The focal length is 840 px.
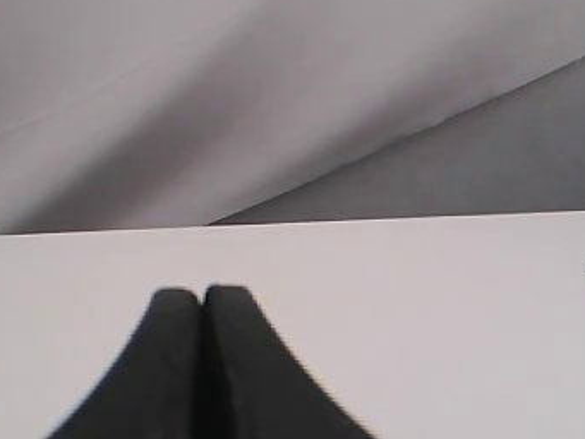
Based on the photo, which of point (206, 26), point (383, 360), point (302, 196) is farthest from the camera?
point (302, 196)

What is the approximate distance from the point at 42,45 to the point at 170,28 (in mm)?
106

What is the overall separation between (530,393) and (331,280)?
0.14 m

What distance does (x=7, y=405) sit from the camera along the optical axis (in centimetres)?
41.2

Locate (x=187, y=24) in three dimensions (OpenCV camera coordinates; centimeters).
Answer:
(-8.3, -15.6, 66.2)

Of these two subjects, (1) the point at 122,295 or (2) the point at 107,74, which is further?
(2) the point at 107,74

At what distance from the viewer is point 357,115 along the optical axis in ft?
2.36

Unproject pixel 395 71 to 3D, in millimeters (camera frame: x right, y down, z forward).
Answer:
(84, -122, 699)

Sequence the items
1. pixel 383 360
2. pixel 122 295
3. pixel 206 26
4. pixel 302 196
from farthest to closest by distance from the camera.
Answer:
pixel 302 196, pixel 206 26, pixel 122 295, pixel 383 360

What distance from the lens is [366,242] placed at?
539mm

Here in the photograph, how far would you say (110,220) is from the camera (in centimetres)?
75.0

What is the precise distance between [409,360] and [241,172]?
0.34m

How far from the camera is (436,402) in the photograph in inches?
15.63

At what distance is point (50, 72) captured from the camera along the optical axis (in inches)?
26.54

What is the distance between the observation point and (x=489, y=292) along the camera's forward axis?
47.8 cm

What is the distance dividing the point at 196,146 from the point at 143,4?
0.13 meters

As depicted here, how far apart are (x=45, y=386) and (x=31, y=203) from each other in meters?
0.34

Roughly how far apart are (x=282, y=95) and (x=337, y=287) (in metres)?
0.25

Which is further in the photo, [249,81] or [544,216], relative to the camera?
[249,81]

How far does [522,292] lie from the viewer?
18.75 inches

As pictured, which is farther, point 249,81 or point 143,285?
point 249,81

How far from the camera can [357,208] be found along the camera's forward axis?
765 millimetres

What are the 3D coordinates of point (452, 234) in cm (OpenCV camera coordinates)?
(9.7, 0.8, 53.9)
